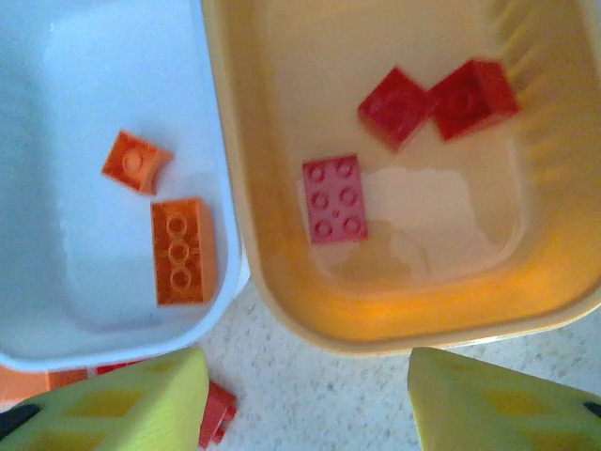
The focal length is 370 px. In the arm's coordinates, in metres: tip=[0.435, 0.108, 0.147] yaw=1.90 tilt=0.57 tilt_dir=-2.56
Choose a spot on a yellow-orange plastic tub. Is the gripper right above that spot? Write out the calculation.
Yellow-orange plastic tub: at (282, 309)
Going straight down, the gripper lands at: (336, 314)
Offset right in the picture ≈ -0.021 m
Offset up in the picture ≈ 0.005 m
Picture right, in the arm's axes = (cos(yaw), sin(yaw)) = (cos(1.90), sin(1.90)) = (-0.323, 0.946)
Picture up, in the arm's axes = (-sin(yaw), cos(yaw)) = (-0.946, -0.323)
Move = offset right × picture right + offset up × picture up = -0.021 × (-0.323, 0.946) + 0.005 × (-0.946, -0.323) = (0.002, -0.021) m
Goal = tip + move = (0.435, 0.108) + (0.002, -0.021) = (0.437, 0.087) m
Length of the move = √(0.002² + (-0.021)²) = 0.021 m
Lined up (within 0.02 m)? 0.021 ≥ 0.02, so no
